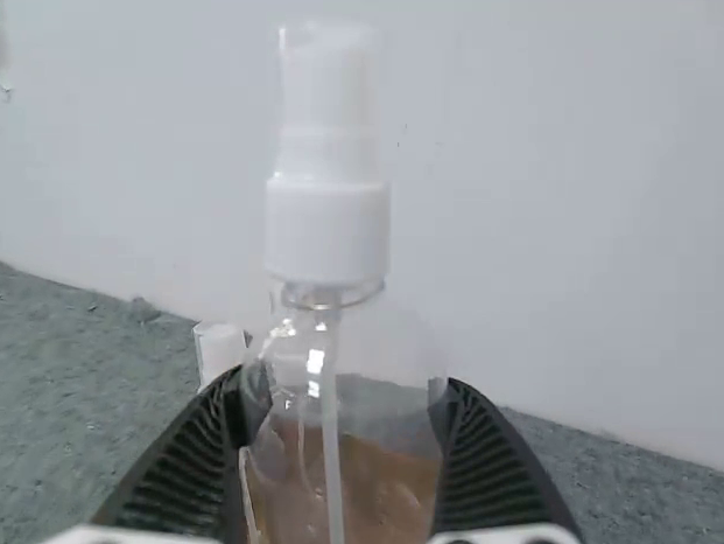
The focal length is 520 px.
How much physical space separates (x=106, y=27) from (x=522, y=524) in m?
0.498

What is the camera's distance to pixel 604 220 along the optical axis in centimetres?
34.6

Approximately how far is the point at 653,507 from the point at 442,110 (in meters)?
0.293

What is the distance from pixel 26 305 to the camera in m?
0.540

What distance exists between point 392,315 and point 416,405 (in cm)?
33.0

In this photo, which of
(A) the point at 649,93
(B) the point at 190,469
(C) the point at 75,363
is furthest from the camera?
(C) the point at 75,363

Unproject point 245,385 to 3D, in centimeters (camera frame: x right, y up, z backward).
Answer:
(-2.4, -2.4, -11.0)

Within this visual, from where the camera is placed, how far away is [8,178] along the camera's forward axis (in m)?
0.563

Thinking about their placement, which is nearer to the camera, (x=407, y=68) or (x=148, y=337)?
(x=407, y=68)

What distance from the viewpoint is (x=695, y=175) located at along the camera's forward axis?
317 millimetres

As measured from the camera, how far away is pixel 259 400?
10.8cm

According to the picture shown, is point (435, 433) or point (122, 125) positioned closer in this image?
point (435, 433)

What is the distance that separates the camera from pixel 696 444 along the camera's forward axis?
0.376m

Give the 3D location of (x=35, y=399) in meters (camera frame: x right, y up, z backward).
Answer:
(-0.247, -0.097, -0.403)

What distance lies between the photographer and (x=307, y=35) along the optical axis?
380mm

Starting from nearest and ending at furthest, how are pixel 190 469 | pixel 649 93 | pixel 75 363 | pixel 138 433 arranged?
pixel 190 469 → pixel 649 93 → pixel 138 433 → pixel 75 363

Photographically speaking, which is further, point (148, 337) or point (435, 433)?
point (148, 337)

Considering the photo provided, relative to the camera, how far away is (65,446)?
14.08 inches

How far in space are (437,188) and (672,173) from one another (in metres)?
0.149

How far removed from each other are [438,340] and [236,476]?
13.58 inches

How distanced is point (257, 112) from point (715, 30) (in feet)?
1.010

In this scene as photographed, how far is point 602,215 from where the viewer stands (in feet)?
1.135

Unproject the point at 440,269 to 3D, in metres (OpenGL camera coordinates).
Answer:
(0.061, 0.002, -0.406)
